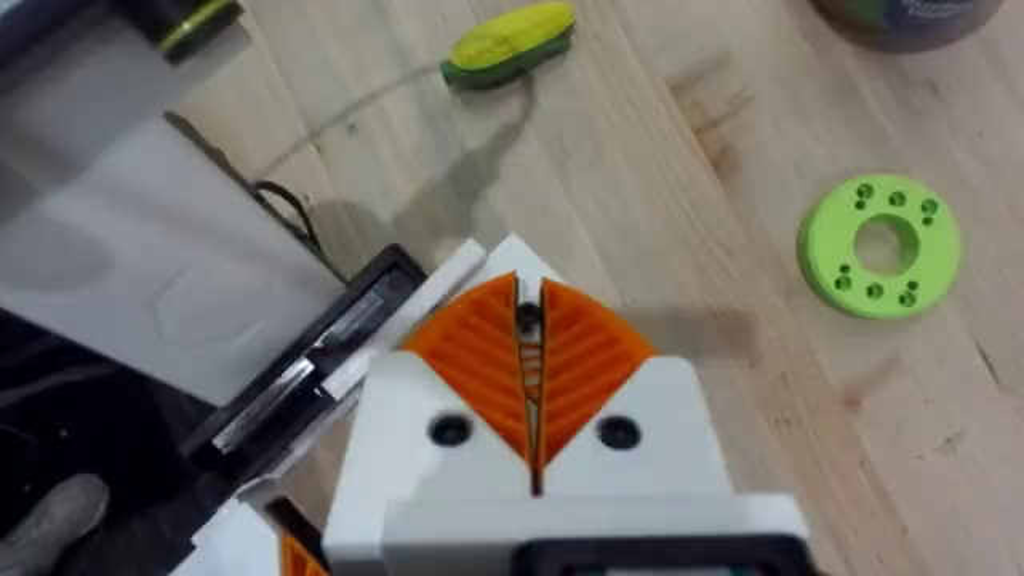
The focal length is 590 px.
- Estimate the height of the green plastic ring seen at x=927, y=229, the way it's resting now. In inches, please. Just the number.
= 0.8
